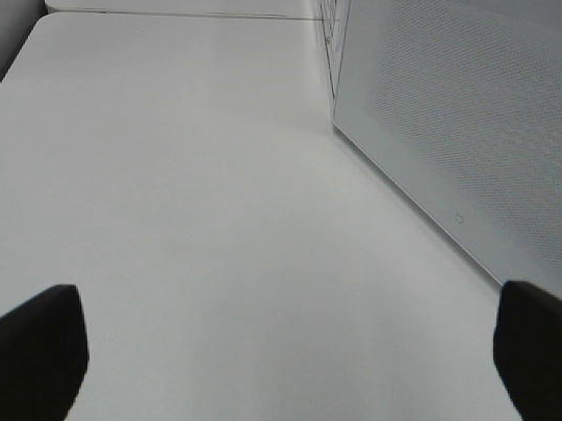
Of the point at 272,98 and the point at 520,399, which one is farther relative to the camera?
the point at 272,98

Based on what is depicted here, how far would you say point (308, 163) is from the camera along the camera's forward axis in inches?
19.73

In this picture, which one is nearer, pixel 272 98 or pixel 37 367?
pixel 37 367

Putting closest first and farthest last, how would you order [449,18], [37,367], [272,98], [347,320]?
[37,367]
[449,18]
[347,320]
[272,98]

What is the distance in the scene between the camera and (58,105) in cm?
55.0

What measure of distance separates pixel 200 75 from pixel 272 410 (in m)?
0.387

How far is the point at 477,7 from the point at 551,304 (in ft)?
0.913

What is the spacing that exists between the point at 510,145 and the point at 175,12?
0.496 m

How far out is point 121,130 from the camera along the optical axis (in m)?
0.527

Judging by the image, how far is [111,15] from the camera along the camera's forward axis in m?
0.671

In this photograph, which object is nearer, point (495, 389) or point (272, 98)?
point (495, 389)

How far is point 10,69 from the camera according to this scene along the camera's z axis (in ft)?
1.939

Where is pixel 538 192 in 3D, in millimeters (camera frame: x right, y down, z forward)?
(171, -12, 341)

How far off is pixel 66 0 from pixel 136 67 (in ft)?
0.632

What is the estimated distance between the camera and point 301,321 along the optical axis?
0.390m

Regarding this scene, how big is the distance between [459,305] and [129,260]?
10.41 inches

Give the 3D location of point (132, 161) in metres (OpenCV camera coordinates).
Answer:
(-0.143, -0.047, 0.497)

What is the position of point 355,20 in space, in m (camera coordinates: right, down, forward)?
(0.064, -0.164, 0.435)

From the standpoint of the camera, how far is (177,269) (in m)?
0.419

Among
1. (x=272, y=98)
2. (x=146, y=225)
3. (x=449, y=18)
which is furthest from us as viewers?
(x=272, y=98)

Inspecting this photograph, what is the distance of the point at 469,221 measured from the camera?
41.9 cm

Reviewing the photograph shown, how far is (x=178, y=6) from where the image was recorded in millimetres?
691

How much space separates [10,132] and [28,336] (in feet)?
1.609
